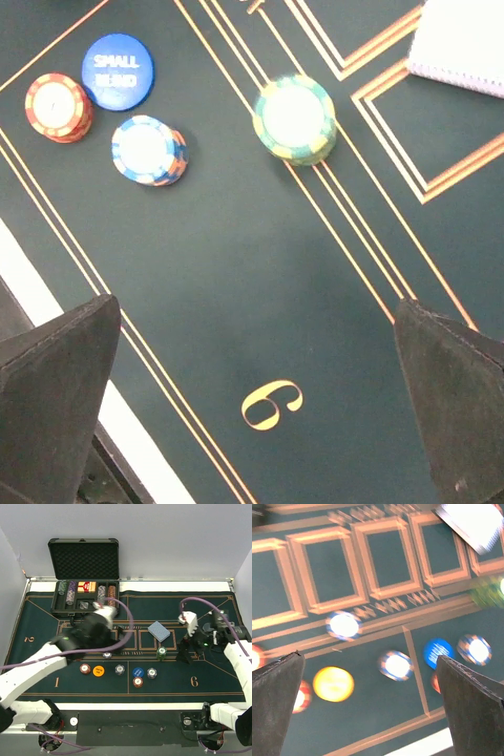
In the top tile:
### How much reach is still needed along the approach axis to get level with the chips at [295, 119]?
11.1 cm

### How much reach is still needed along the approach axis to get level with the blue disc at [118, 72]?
19.6 cm

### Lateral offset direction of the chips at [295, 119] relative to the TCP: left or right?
right

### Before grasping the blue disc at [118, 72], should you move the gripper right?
no

